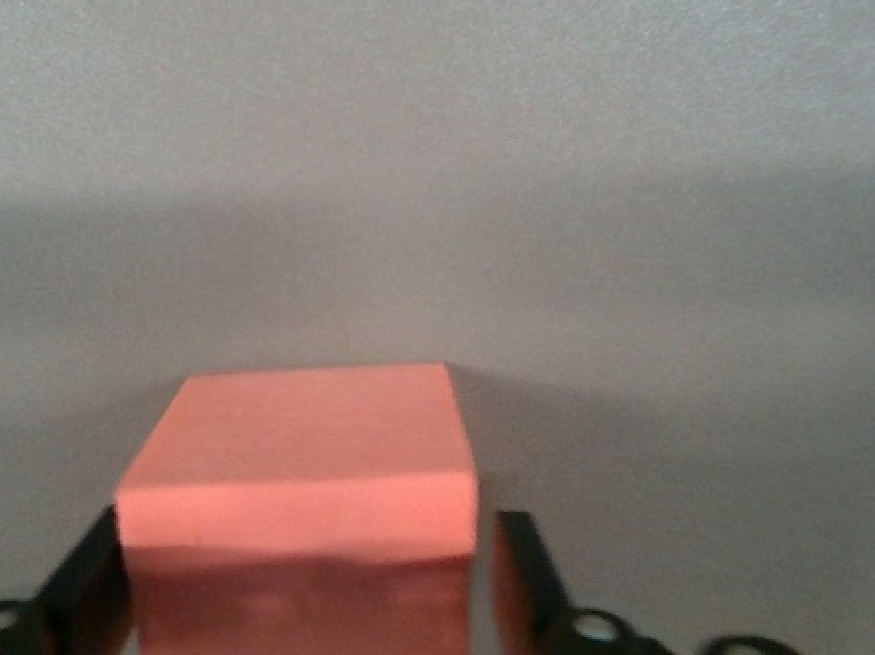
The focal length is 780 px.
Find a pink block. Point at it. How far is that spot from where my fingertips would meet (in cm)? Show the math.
Where the fingertips would meet: at (318, 563), depth ~ 16.4 cm
Pink block: at (295, 506), depth ~ 12.4 cm
Forward = object depth - fingertip depth = 12.4 - 16.4 = -4.0 cm
Right of the fingertips ~ -0.1 cm
Down from the fingertips ~ -2.5 cm
Distance = sqrt(forward**2 + right**2 + down**2) = sqrt((-4.0)**2 + (-0.1)**2 + (-2.5)**2) = 4.7 cm
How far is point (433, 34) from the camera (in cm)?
16.8
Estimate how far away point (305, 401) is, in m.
0.16
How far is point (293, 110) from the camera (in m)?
0.17
